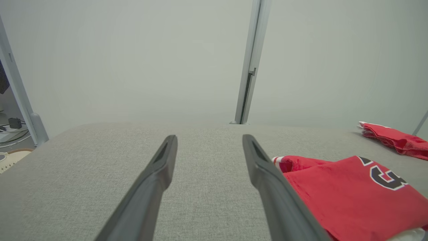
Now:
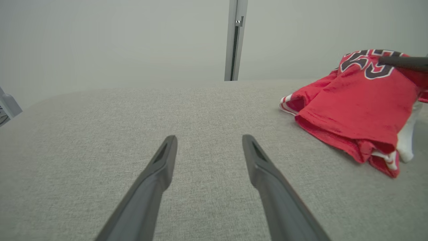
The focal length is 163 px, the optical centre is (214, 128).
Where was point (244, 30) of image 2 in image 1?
[256, 79]
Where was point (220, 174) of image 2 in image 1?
[233, 220]
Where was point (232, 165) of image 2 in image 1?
[244, 213]
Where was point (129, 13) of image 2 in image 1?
[158, 57]
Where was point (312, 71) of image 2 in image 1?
[317, 117]
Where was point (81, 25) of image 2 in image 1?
[115, 62]
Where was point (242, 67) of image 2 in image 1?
[252, 109]
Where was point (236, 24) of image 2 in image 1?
[249, 72]
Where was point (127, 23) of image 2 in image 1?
[155, 64]
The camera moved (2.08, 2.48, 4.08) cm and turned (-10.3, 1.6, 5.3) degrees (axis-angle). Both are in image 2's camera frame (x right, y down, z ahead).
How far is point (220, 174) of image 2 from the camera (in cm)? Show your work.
Match in image 1: (233, 220)
Lens distortion: small
With the camera's turn undone = (233, 220) rotated by (10.3, -1.6, -5.3) degrees = (234, 183)
Parallax in x = 234 - 220 = 14 px
Pixels from centre = 234 - 214 = 20 px
Depth = (focal length * move right - pixels from centre * move ahead) / parallax = (163 * 2.08 - 20 * 4.08) / 14 = (339.04 - 81.6) / 14 = 257.44 / 14 = 18.4 cm
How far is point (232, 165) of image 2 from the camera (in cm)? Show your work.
Match in image 1: (244, 213)
Lens distortion: small
With the camera's turn undone = (244, 213) rotated by (10.3, -1.6, -5.3) degrees = (243, 176)
Parallax in x = 243 - 232 = 11 px
Pixels from centre = 243 - 214 = 29 px
Depth = (focal length * move right - pixels from centre * move ahead) / parallax = (163 * 2.08 - 29 * 4.08) / 11 = (339.04 - 118.32) / 11 = 220.72 / 11 = 20.1 cm
